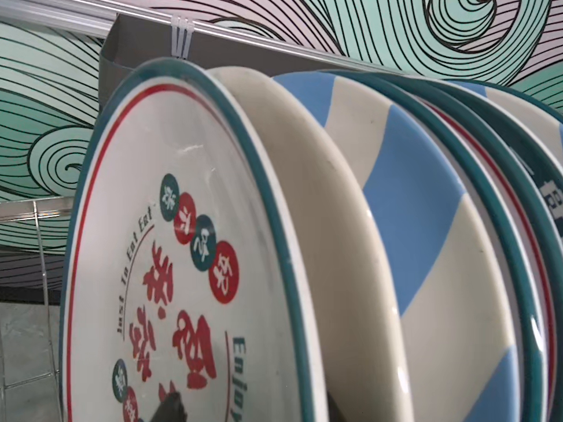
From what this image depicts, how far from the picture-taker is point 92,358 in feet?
0.599

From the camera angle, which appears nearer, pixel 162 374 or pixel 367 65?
pixel 162 374

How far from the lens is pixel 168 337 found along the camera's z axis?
0.445 ft

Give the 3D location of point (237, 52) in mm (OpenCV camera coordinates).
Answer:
(-46, -152, 389)

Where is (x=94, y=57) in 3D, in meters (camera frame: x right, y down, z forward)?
(-0.202, -0.156, 0.396)

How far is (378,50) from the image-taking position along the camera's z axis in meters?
0.463

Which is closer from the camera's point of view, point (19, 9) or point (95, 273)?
point (95, 273)

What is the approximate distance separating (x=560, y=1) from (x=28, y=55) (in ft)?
1.966

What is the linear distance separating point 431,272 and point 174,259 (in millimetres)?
80

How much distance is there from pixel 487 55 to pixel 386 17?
0.145 m

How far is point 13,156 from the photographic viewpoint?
44.4 centimetres

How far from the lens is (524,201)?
129mm

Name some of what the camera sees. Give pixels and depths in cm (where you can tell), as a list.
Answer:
- striped plate (412, 218): 12.1 cm
- cream plate (323, 218)

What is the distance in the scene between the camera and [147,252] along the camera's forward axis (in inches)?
5.87

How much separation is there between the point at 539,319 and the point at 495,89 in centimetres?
12.8

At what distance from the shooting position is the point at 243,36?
0.398 m

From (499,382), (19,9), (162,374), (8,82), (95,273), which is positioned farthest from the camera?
(8,82)

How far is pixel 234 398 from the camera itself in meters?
0.103
